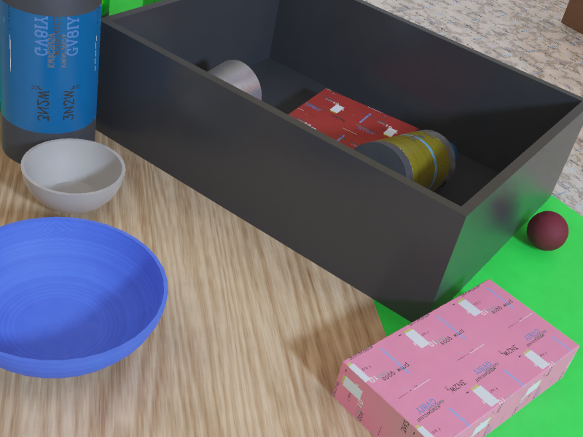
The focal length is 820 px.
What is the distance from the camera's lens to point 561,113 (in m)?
0.851

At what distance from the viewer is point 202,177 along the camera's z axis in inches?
30.63

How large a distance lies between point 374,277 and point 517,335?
4.97 inches

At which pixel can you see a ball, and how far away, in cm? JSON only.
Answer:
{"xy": [547, 231], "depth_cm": 79.4}

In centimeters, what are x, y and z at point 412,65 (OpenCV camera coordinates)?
(13.8, -17.4, 93.1)

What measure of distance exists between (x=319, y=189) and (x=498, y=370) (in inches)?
8.20

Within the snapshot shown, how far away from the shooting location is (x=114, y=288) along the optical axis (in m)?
0.646

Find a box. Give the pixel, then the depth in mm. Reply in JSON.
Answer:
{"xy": [455, 368], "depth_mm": 605}

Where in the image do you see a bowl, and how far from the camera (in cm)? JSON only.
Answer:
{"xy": [73, 174], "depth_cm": 76.2}

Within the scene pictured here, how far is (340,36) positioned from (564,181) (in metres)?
1.709

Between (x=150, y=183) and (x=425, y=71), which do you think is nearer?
(x=150, y=183)

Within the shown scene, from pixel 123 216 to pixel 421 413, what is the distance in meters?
0.327

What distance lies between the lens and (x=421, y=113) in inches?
37.37

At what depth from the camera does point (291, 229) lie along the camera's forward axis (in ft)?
2.417

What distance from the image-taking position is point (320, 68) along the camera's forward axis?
3.311 feet

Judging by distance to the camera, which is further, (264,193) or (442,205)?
(264,193)

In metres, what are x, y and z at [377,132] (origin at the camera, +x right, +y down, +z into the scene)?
(0.094, -0.095, 0.898)

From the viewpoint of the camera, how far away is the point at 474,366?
2.004ft

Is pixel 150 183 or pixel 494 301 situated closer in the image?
pixel 494 301

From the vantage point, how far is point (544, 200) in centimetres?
88.2
